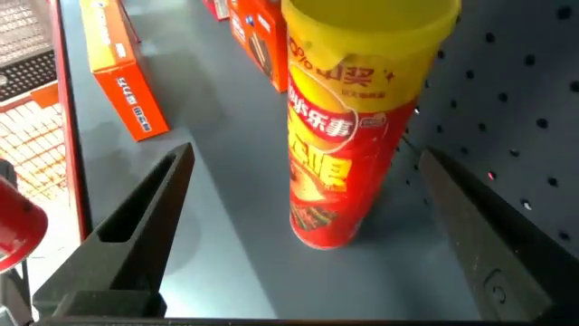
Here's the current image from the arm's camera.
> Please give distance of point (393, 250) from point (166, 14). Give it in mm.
They're about 539 mm apart.
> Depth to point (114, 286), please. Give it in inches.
Roughly 2.5 in.
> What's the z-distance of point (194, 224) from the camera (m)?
Close to 0.292 m.
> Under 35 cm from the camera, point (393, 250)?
yes
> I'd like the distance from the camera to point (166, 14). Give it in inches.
Roughly 20.6 in.
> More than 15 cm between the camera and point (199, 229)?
yes
